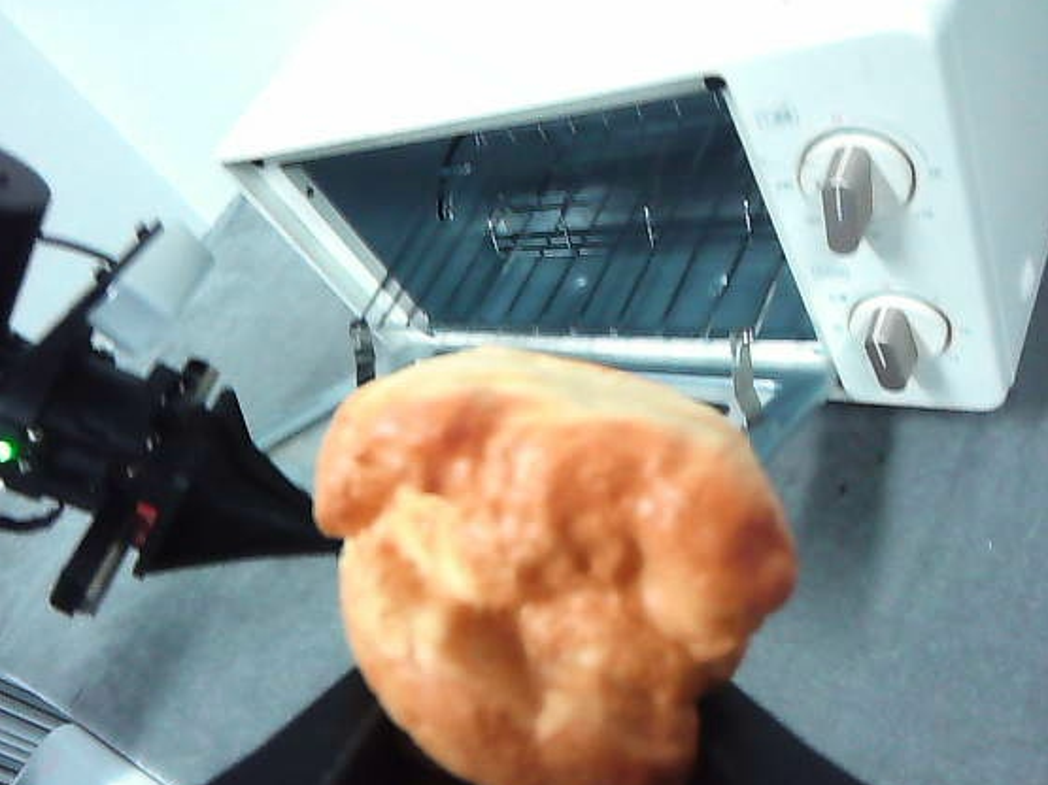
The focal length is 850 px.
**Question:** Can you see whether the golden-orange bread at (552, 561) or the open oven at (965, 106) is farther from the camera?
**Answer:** The open oven.

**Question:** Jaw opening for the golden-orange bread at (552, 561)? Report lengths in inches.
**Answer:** ~1.9 in.

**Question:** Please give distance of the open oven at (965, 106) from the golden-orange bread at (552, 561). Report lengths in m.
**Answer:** ~0.241 m.

